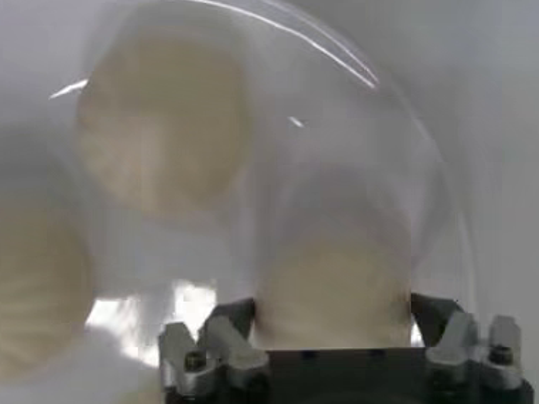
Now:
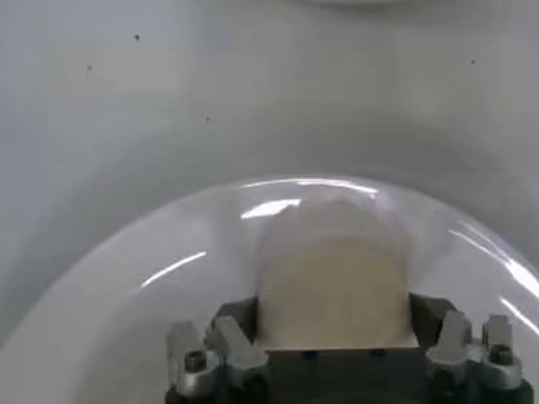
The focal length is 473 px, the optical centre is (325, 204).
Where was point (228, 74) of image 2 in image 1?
out of view
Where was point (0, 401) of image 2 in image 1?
out of view
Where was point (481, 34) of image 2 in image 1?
out of view
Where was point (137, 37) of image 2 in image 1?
out of view
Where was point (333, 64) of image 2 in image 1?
out of view
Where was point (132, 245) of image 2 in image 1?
out of view
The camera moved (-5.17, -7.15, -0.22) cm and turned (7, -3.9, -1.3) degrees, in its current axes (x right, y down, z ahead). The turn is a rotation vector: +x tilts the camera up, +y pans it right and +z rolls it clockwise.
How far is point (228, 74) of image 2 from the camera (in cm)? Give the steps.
Same point in image 1: out of view, so can't triangulate
Estimated depth: about 26.3 cm
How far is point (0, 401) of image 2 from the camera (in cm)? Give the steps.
Same point in image 1: out of view, so can't triangulate
Estimated depth: about 21.1 cm
